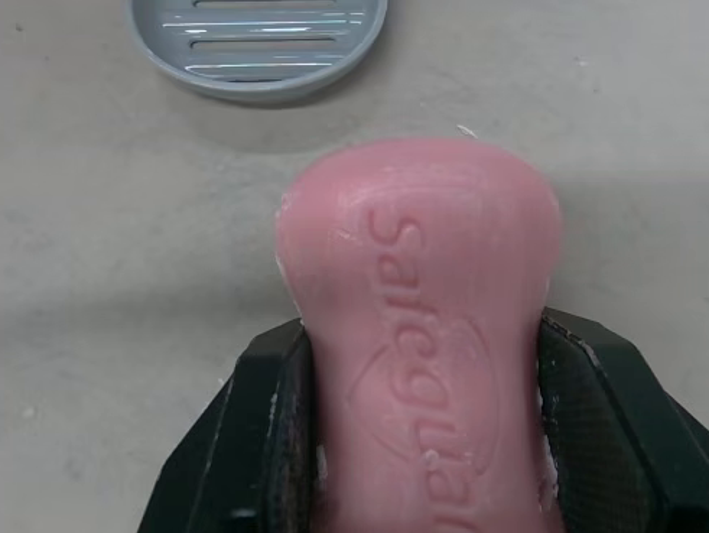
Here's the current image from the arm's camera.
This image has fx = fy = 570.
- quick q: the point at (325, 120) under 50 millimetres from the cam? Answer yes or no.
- no
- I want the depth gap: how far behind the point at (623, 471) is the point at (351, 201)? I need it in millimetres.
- 24 millimetres
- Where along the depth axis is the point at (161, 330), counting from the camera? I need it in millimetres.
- 102 millimetres
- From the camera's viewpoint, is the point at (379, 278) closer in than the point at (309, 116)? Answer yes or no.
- yes
